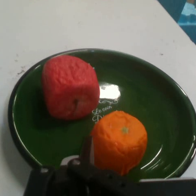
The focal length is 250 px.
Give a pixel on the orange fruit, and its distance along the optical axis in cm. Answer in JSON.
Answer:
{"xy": [119, 141], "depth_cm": 24.4}

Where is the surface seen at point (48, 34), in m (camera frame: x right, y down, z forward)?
(-0.088, -0.112, 0.438)

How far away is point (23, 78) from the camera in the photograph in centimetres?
31.0

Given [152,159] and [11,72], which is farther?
[11,72]

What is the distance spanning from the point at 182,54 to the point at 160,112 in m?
0.174

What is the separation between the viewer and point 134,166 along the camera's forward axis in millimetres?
273

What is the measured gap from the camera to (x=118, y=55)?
1.232ft

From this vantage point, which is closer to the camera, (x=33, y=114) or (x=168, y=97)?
(x=33, y=114)

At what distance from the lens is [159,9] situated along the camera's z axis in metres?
0.571

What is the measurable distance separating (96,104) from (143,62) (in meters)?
0.113

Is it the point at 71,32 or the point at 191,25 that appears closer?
the point at 71,32

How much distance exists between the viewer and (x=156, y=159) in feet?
0.939

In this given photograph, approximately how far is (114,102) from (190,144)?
115 millimetres

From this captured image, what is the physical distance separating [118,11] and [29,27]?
0.653ft

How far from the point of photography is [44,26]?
454 mm

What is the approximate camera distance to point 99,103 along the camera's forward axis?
1.116 feet

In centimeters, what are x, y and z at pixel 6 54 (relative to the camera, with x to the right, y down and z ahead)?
(-14.0, -6.6, 38.4)

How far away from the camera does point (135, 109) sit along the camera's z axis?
0.342 m
